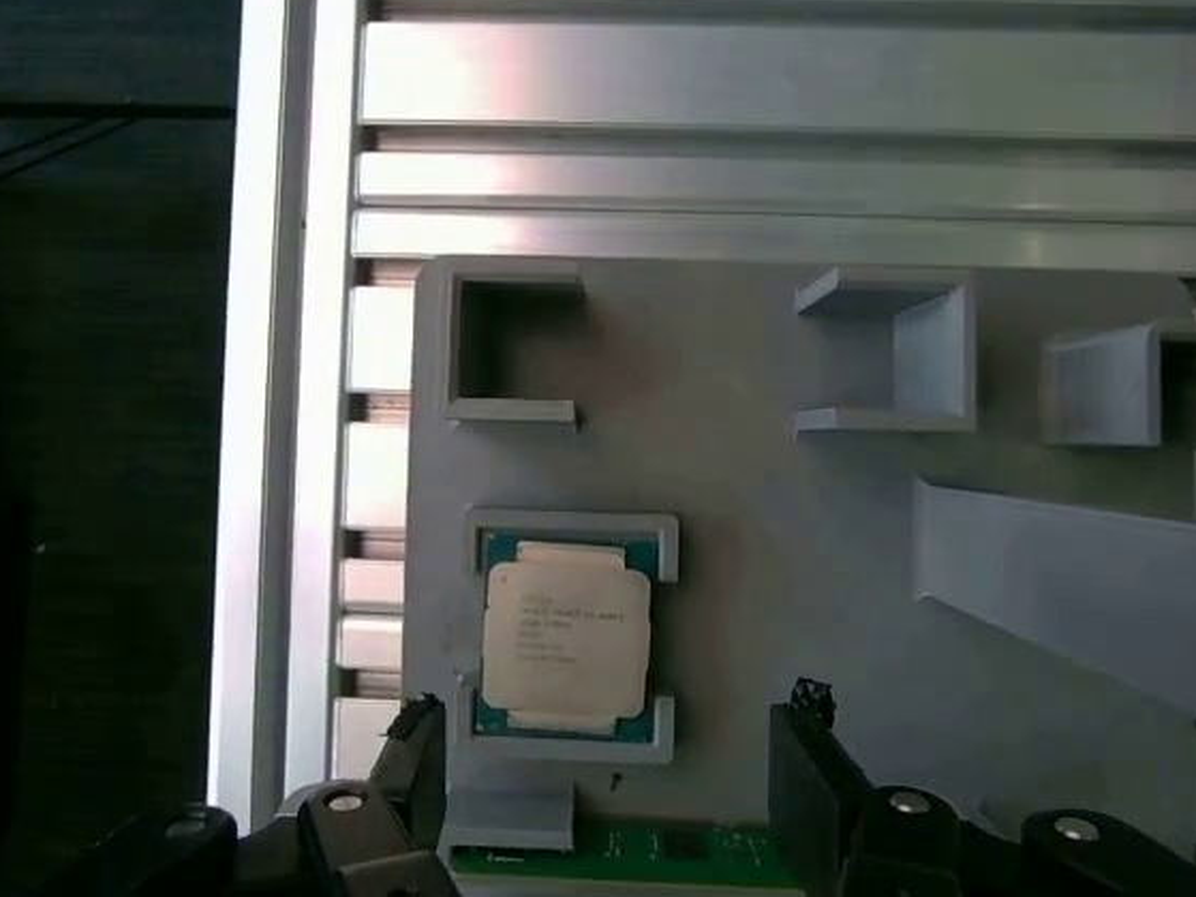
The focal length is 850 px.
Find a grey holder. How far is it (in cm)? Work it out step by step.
Position in the image: (1150, 384)
Opposite edges: (1142, 324), (1142, 446)
Span in the image = 446 - 324 = 122 px
Real span ≈ 2.9 cm
Distance from the camera = focal length · real span / span in the image = 850 · 2.9 / 122 = 20.2 cm
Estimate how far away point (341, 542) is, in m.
0.248
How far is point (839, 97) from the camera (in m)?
0.245
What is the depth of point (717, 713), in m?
0.234
